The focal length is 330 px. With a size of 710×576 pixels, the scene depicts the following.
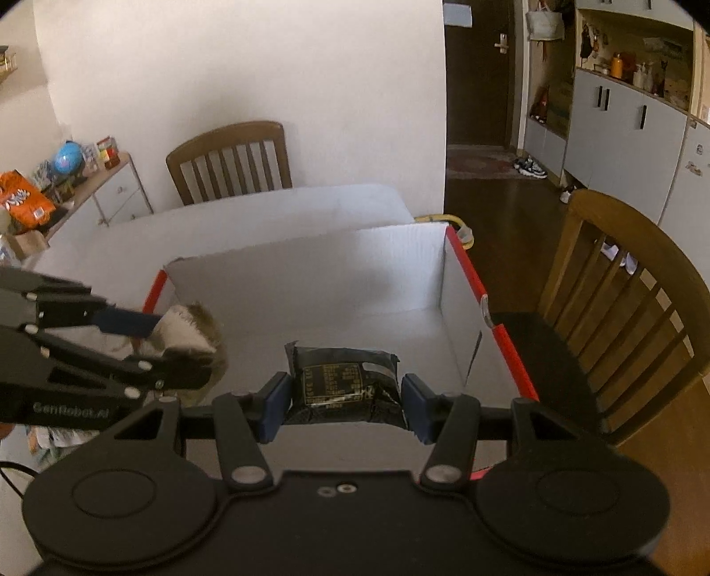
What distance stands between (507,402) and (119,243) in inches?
28.61

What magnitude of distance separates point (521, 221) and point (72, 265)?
6.971ft

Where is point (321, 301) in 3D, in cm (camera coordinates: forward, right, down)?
(33.8, -2.7, -0.1)

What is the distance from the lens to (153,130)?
1.02m

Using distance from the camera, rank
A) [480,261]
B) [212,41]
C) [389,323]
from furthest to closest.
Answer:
[480,261] > [212,41] > [389,323]

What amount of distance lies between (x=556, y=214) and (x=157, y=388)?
2.32 meters

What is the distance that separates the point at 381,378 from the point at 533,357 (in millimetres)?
640

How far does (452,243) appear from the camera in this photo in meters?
0.27

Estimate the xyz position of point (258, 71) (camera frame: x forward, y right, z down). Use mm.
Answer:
(920, -311, -811)

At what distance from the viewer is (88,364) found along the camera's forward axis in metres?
0.11

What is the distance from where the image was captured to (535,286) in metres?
1.41

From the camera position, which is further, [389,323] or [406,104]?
[406,104]

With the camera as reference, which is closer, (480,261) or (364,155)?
(364,155)

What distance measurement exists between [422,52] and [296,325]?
1089 mm

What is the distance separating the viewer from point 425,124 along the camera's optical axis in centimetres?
109.3

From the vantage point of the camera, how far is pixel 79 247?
23.87 inches

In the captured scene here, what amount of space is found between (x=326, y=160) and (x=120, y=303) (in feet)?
3.21

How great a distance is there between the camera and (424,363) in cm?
31.0

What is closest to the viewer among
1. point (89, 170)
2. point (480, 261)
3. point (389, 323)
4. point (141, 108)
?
point (389, 323)

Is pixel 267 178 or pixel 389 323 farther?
pixel 267 178

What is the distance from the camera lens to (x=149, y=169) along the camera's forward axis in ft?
3.73

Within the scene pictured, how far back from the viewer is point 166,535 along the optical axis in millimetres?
36

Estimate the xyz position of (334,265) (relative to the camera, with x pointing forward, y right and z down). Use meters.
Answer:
(0.311, -0.012, -0.036)
